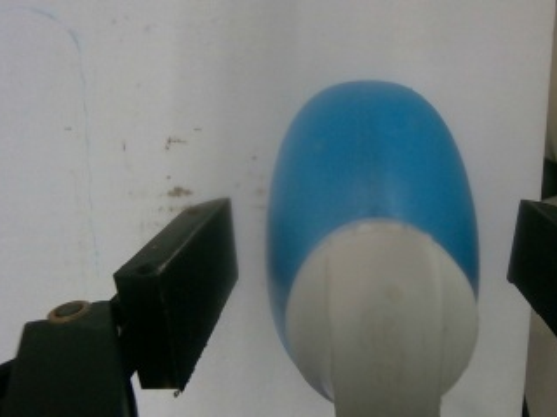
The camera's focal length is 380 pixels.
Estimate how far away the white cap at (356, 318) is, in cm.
6.2
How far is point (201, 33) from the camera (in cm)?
23.9
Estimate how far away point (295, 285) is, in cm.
6.6
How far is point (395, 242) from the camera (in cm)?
6.3
